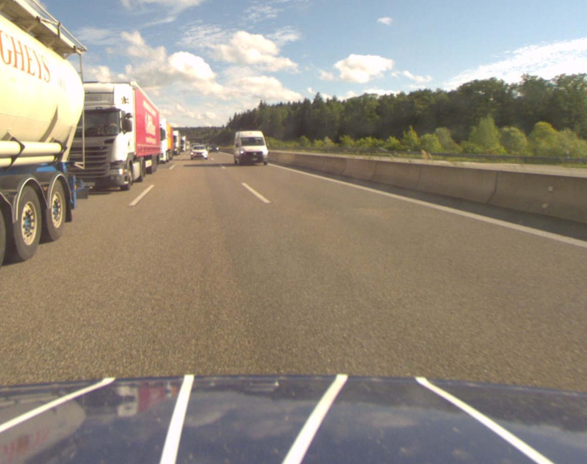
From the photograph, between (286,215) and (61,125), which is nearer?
(61,125)

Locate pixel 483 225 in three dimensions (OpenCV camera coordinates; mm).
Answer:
(3524, -237, 10076)

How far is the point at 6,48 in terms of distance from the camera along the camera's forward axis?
463 centimetres

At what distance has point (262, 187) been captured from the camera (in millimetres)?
17293

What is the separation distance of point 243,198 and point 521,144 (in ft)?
191

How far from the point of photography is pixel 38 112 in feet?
19.1

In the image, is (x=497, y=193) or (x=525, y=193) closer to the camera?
(x=525, y=193)

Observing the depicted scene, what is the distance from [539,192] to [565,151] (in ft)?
134

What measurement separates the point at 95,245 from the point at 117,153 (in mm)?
7197

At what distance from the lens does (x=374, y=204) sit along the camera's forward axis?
13.1m

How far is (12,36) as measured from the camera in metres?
5.51

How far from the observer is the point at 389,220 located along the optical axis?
10526mm

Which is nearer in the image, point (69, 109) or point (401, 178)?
point (69, 109)

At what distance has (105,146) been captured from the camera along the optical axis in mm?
13423

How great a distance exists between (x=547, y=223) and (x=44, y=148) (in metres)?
9.36

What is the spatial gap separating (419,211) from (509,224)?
2.04 meters

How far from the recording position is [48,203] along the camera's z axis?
6.44 metres

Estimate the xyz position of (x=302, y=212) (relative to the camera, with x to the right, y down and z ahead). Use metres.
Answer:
(0.10, -0.48, 11.26)

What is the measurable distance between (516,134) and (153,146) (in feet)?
177

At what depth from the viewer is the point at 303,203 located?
12855 millimetres

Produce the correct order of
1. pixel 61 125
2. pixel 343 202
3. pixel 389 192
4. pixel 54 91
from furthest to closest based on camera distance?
1. pixel 389 192
2. pixel 343 202
3. pixel 61 125
4. pixel 54 91

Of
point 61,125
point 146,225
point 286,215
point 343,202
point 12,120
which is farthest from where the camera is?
point 343,202

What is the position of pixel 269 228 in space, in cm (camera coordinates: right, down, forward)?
(-56, -8, 929)
